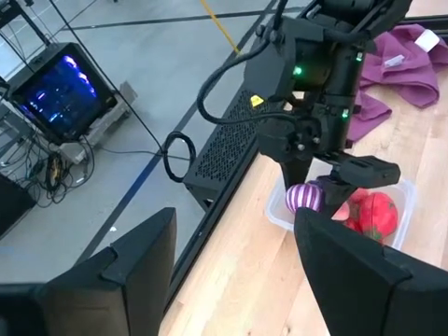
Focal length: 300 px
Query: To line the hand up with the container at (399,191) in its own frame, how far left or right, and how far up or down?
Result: right 235 millimetres, down 103 millimetres
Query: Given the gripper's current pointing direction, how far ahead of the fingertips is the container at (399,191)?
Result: 262 millimetres
